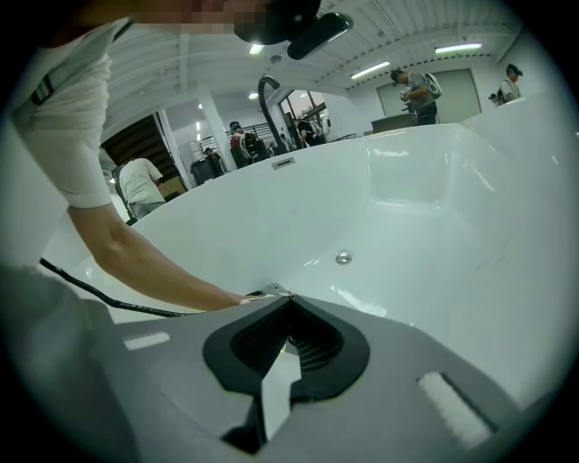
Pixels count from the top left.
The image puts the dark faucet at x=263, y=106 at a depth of 1.4 ft.
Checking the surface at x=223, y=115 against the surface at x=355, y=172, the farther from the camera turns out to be the surface at x=223, y=115.
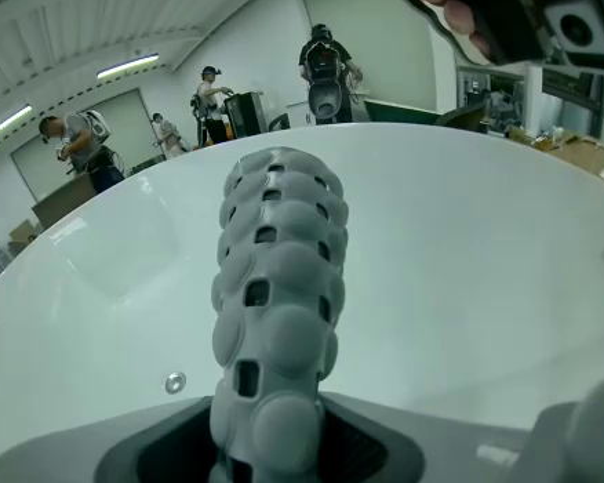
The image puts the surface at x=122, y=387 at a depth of 1.1 ft.
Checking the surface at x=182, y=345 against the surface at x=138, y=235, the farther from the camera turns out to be the surface at x=138, y=235.
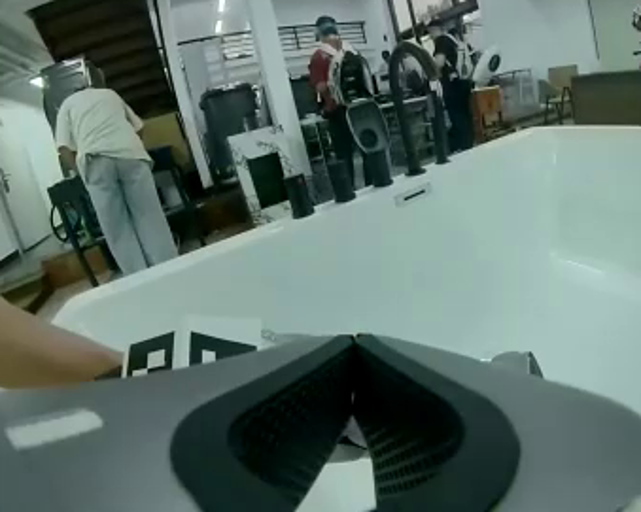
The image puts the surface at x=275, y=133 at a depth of 6.9 ft.
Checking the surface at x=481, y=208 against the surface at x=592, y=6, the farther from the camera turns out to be the surface at x=592, y=6.
